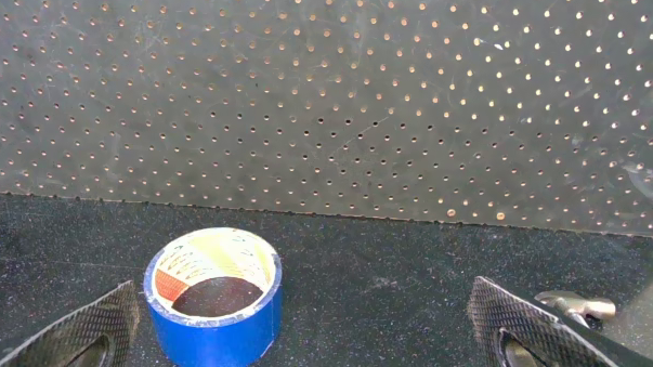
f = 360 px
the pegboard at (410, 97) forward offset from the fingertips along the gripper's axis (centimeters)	24.7
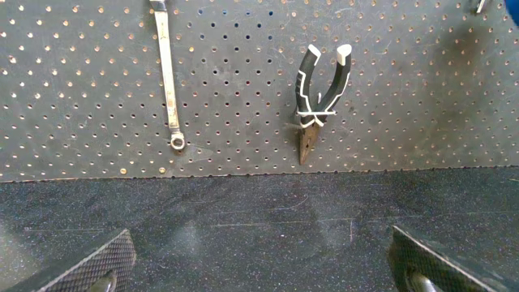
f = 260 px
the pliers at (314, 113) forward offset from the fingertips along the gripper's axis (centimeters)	22.5
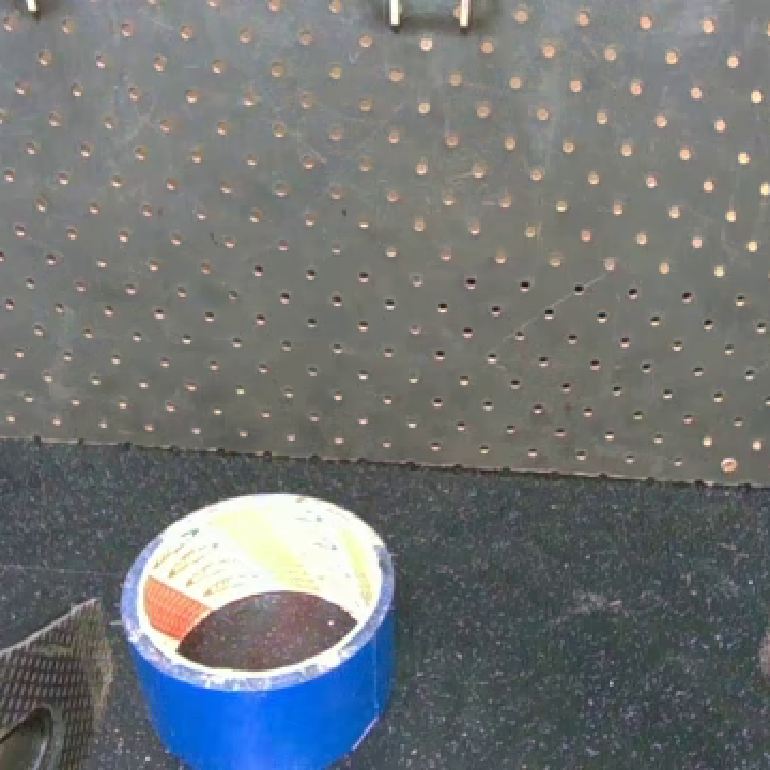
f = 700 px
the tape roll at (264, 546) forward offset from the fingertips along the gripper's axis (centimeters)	14.7
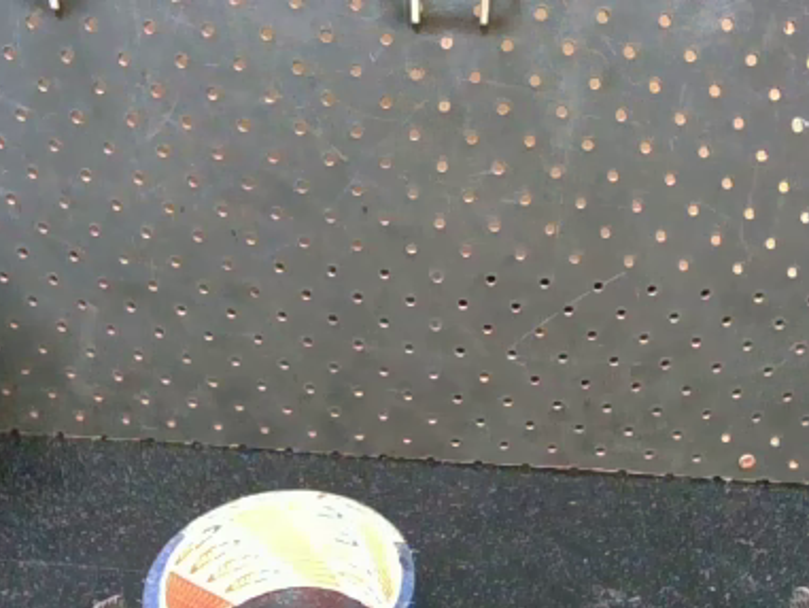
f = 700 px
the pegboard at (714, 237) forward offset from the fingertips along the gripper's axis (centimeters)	24.7
